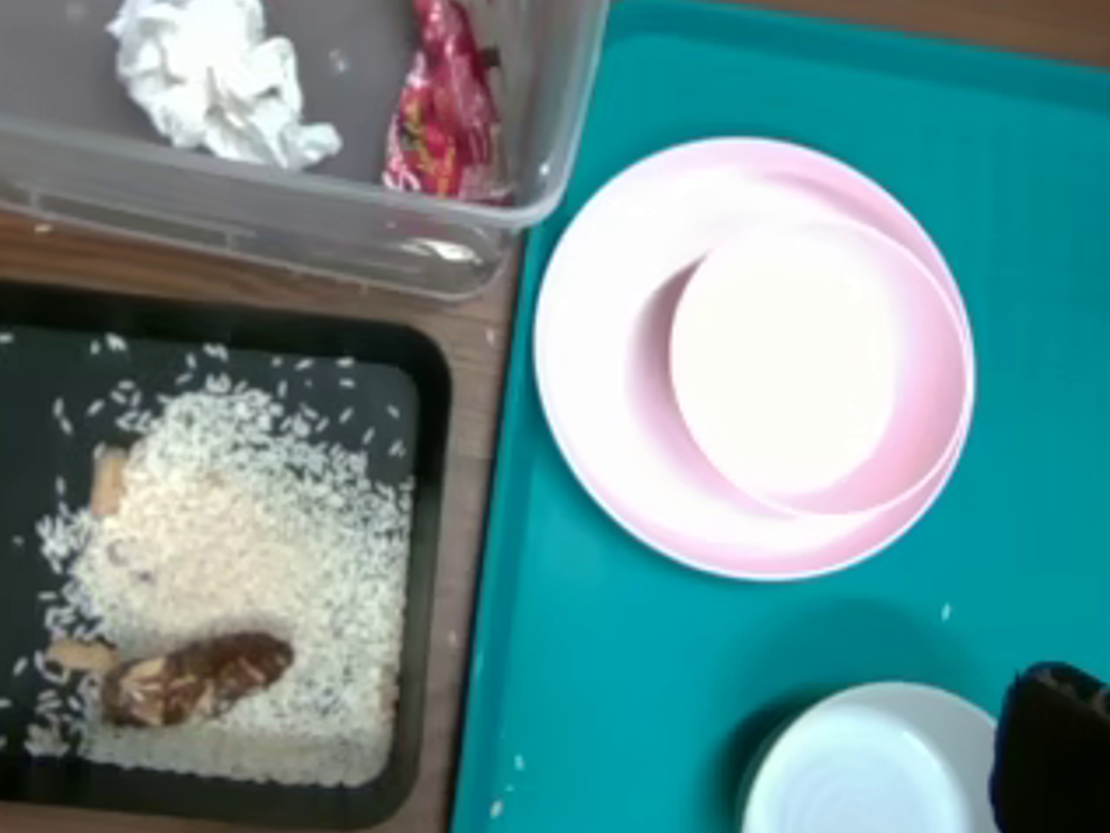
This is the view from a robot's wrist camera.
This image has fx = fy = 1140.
Could you tell me how far apart the bowl seen at [824, 358] and the white-pink plate seen at [716, 187] really are?
(A) 8.6 centimeters
(B) 14.4 centimeters
Answer: A
Check whether the width of the bowl seen at [824, 358] is under 7 centimeters.
(A) Yes
(B) No
Answer: B
Where along the depth axis is the white-pink plate seen at [716, 187], counting from the camera?
(A) 48.8 centimeters
(B) 81.8 centimeters
Answer: A
What's the camera's distance to the bowl seen at [824, 358]?
(A) 84.6 centimeters
(B) 149.6 centimeters
(C) 47.9 centimeters
Answer: C
